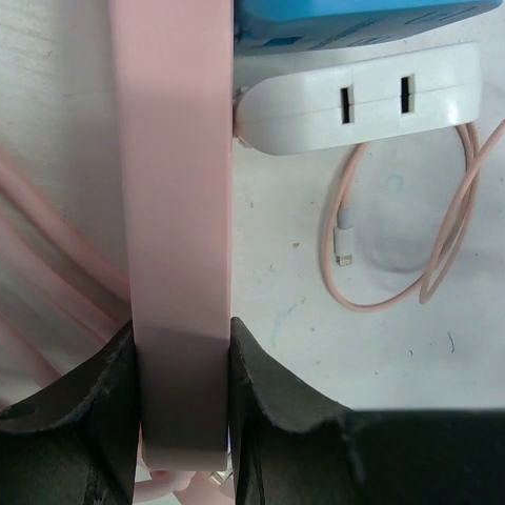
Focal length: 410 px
A curtain drawn sideways across the camera's view hides the blue block at (271, 26) sooner than the white adapter. Was it drawn from the left or right?
=> Left.
If a divider is placed between the white adapter and the blue block at (271, 26), on which side of it in the image does the blue block at (271, 26) end up, right or left?
=> Left.
